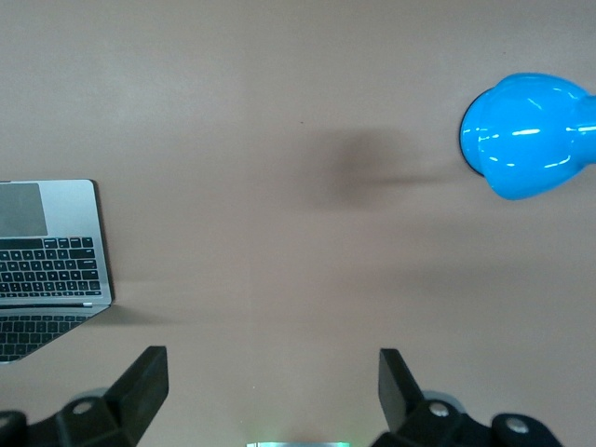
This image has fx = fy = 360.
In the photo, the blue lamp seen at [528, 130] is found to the right of the gripper.
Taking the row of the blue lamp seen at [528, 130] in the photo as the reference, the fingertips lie below it.
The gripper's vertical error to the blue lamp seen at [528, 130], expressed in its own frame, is 12.4 centimetres up.
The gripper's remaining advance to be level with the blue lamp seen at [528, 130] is 16.4 centimetres.
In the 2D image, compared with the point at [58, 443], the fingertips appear higher.
